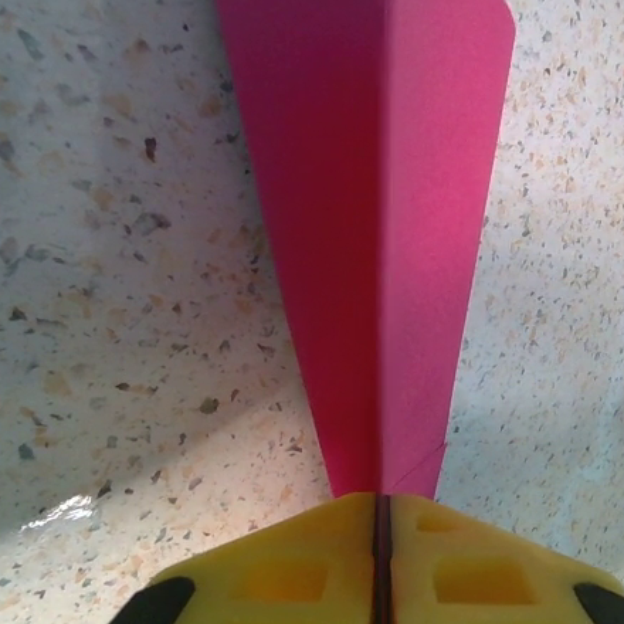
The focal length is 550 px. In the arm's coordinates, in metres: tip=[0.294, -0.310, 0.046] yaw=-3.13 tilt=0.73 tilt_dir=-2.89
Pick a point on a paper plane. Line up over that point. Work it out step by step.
Paper plane: at (376, 190)
Where the gripper would land: (275, 437)
Error right in the picture ≈ 0.007 m
Error up in the picture ≈ 0.053 m
Picture right, in the arm's axes = (cos(yaw), sin(yaw)) = (cos(-3.13), sin(-3.13)) = (-1.000, -0.012)
Picture up, in the arm's axes = (-sin(yaw), cos(yaw)) = (0.012, -1.000)
Move = error right × picture right + error up × picture up = 0.007 × (-1.000, -0.012) + 0.053 × (0.012, -1.000) = (-0.006, -0.053) m
New position = tip + move = (0.294, -0.310) + (-0.006, -0.053) = (0.288, -0.363) m
Distance to move = √((-0.006)² + (-0.053)²) = 0.053 m
Lined up before moving (within 0.02 m)? 0.053 ≥ 0.02, so no
